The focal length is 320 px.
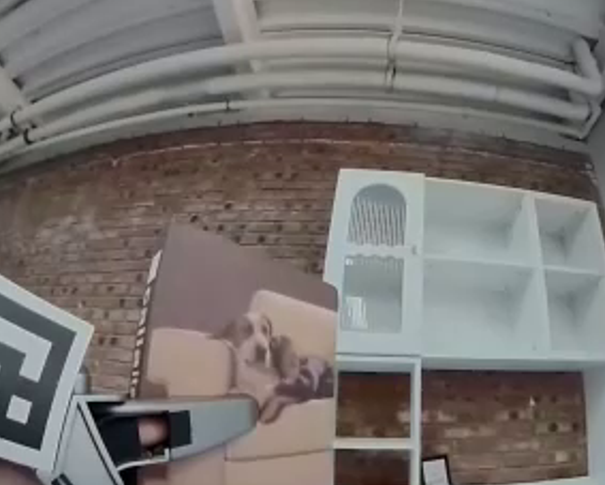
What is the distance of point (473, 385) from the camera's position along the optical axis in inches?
38.13

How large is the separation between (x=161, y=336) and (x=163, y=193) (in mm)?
1772

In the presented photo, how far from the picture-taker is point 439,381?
3.320ft

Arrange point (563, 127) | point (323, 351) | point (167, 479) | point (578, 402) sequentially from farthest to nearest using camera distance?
point (563, 127), point (578, 402), point (323, 351), point (167, 479)

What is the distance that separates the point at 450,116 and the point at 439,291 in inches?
39.67

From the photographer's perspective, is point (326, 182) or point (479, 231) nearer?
point (479, 231)

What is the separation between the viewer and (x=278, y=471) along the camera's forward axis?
206mm

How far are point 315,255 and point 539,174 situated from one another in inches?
47.21

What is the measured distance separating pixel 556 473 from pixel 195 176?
2.157m

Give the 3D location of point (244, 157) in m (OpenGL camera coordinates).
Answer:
(-0.303, 0.439, -1.807)

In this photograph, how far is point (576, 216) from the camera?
3.219 feet

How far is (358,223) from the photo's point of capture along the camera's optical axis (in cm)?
106.2

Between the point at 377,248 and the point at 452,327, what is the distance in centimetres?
41.4

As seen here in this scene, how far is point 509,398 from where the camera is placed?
90.3cm

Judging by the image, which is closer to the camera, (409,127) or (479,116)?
(479,116)

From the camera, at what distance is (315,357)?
0.264m

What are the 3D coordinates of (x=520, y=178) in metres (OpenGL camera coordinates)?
(1.032, 0.382, -1.391)

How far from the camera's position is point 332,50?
141.9cm

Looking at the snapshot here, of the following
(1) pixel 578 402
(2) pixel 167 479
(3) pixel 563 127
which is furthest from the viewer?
(3) pixel 563 127

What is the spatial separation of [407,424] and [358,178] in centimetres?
88.8

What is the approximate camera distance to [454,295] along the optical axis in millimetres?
1098

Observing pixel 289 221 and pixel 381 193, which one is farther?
pixel 289 221

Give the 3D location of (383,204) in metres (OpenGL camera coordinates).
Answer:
(0.260, 0.134, -1.078)
